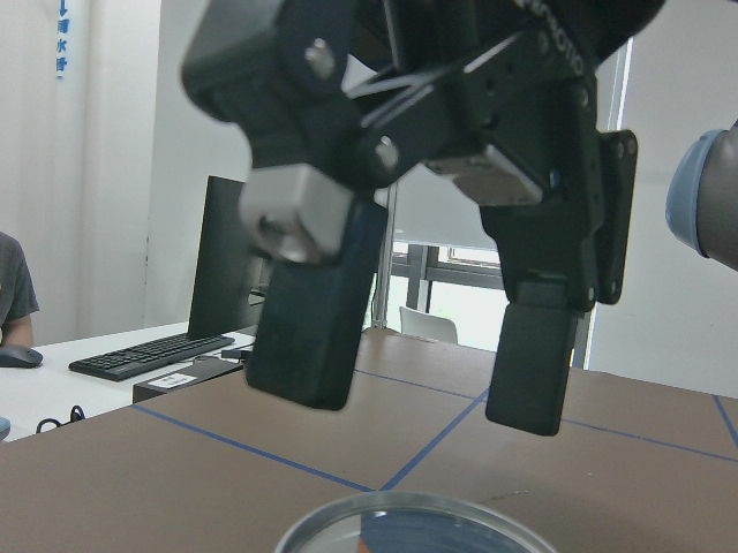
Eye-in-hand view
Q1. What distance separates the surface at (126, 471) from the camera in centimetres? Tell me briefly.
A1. 57.6 cm or so.

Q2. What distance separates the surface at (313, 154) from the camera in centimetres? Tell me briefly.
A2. 12.2 cm or so.

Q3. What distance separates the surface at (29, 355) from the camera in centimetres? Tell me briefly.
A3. 119.4 cm or so.

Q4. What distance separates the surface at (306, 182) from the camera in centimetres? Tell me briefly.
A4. 12.2 cm or so.

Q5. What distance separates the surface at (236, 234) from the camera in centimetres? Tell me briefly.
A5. 108.0 cm or so.

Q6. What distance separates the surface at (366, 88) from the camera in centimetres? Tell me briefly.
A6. 15.1 cm or so.

